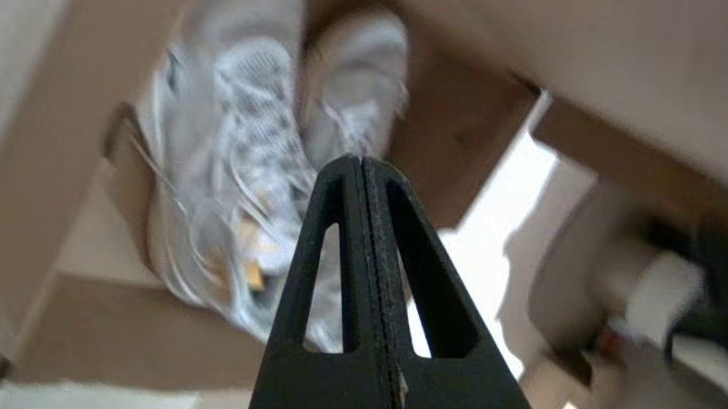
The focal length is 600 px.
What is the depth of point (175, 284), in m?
0.453
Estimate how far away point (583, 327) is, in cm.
133.4
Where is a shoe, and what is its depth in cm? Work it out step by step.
Pixel: (237, 174)
Opposite edges: (147, 143), (298, 134)
Span in pixels = sqrt((298 - 147)**2 + (143 - 134)**2) = 151 px
Actual span ~ 10.3 cm
Distance from the camera = focal length * actual span / span in pixels = 600 * 10.3 / 151 = 40.9 cm
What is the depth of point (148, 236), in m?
0.462
